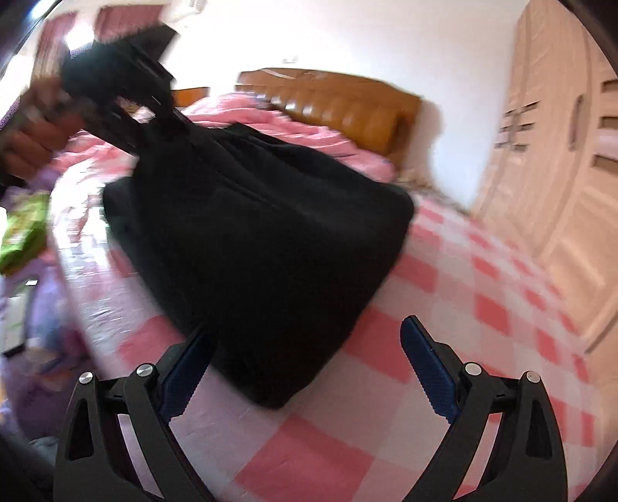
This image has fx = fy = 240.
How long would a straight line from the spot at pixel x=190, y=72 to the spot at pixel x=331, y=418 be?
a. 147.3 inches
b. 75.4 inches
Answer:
a.
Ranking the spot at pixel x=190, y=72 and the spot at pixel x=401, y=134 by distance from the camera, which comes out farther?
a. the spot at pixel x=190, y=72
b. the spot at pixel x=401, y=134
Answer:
a.
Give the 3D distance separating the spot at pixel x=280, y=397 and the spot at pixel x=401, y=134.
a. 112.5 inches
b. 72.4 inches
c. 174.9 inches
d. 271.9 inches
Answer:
b.
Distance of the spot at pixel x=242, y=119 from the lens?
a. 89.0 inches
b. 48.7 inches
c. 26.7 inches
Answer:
b.
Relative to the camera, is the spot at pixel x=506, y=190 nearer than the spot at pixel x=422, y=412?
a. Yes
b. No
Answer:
b.
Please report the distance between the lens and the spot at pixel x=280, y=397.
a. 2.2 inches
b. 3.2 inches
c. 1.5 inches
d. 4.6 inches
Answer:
d.
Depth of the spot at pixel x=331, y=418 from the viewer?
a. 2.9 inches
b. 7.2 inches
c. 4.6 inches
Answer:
c.
